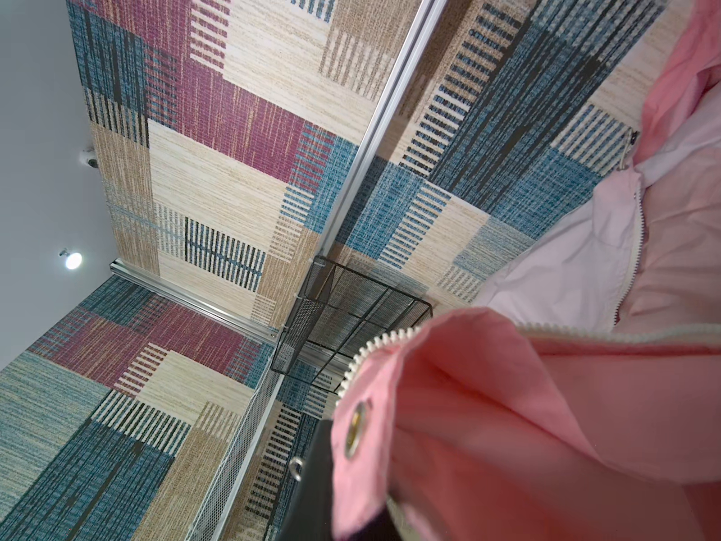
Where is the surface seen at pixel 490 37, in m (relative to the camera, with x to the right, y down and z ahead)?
(0.185, -0.315, 0.453)

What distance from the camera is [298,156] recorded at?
595 mm

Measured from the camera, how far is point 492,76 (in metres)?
0.48

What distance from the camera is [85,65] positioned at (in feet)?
1.73

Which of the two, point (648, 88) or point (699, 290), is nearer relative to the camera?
point (699, 290)

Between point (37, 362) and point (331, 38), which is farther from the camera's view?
point (37, 362)

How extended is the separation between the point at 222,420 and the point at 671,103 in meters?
1.00

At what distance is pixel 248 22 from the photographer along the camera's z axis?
1.529 ft

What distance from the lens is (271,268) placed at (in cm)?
79.0

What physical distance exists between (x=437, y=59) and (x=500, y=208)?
0.27 metres

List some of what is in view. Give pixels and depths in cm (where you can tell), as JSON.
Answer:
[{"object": "white zipper", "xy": [382, 346]}, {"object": "metal eyelet", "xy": [355, 428], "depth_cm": 8.1}]

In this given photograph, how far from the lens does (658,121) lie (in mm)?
418

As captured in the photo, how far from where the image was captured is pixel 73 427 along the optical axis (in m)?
0.63

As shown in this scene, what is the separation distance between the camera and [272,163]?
610 millimetres

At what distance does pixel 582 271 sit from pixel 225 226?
0.71 metres

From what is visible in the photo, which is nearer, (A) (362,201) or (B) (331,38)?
(B) (331,38)

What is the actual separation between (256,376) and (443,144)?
755 millimetres

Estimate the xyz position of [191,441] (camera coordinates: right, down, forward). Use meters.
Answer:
(-0.414, 0.390, 0.717)
